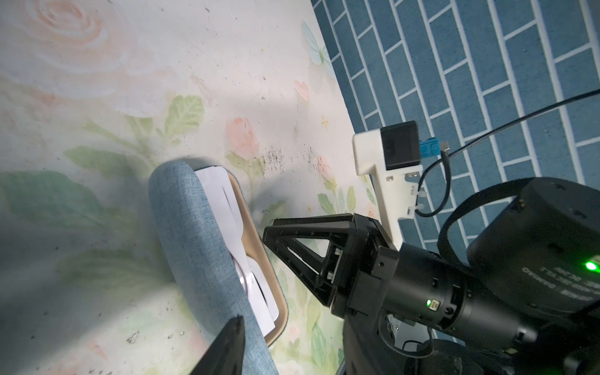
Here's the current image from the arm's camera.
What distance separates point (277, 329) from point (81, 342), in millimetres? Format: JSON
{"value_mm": 146}
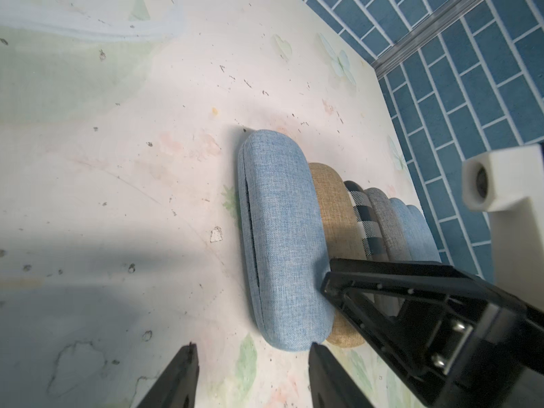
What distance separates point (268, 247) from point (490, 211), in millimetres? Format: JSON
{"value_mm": 129}
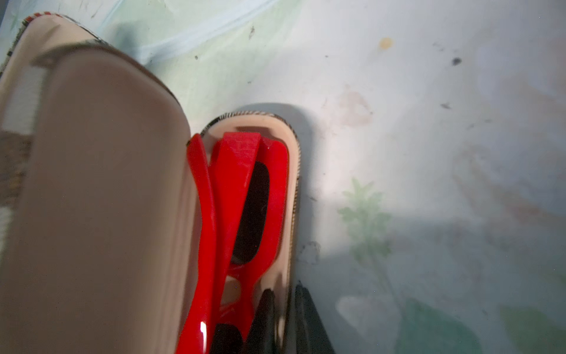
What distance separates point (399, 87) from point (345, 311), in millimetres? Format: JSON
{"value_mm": 103}
